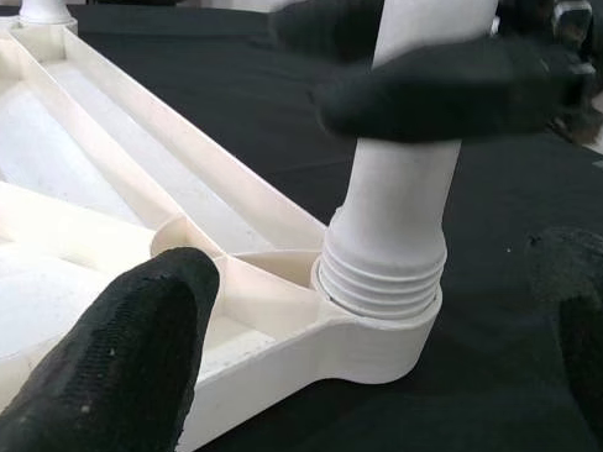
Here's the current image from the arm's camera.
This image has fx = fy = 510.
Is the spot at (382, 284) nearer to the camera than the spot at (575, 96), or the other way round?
spot at (575, 96)

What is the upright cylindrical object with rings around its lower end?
It is a plastic post or leg standing in the corner of a frame.

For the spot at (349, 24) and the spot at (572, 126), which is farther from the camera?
spot at (349, 24)

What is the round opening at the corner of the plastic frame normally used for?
It is used to hold the end of a post or leg in place.

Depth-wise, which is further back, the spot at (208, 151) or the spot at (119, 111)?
spot at (119, 111)

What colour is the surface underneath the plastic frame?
Black

